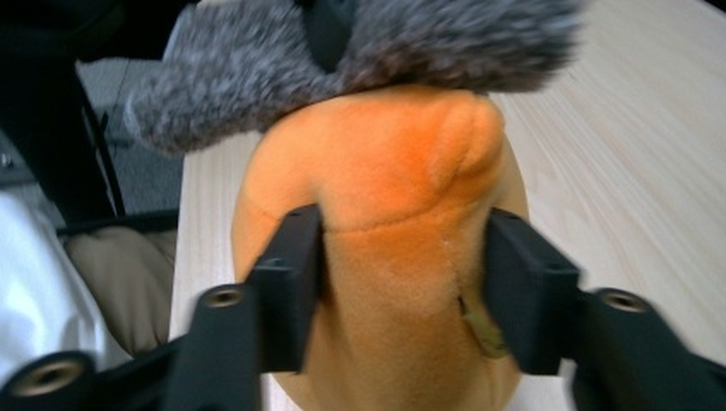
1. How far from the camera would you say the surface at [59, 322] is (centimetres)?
23.3 cm
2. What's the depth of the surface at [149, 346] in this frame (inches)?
10.7 in
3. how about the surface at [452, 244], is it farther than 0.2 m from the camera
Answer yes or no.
no
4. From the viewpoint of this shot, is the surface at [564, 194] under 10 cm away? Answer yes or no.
no
